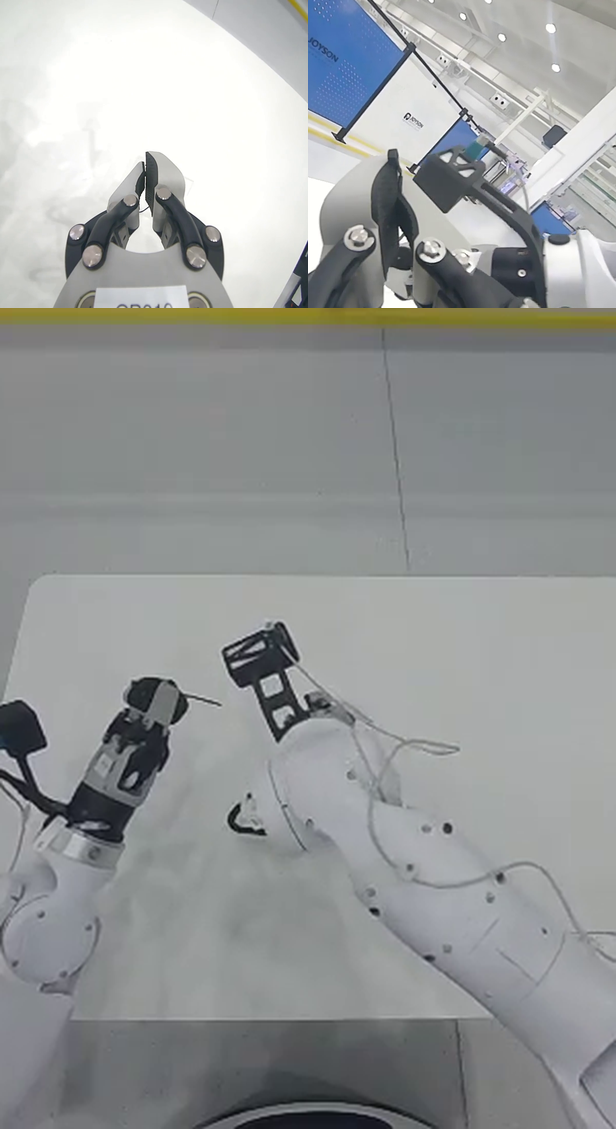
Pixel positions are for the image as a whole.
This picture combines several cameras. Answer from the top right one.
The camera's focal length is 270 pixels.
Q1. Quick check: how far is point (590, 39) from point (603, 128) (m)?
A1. 1.601

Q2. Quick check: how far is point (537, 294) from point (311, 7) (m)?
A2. 2.047

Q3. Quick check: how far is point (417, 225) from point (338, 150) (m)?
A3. 2.576

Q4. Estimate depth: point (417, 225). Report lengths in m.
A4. 0.098

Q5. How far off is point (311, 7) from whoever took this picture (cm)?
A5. 162.0

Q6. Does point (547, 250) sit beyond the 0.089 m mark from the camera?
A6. Yes.

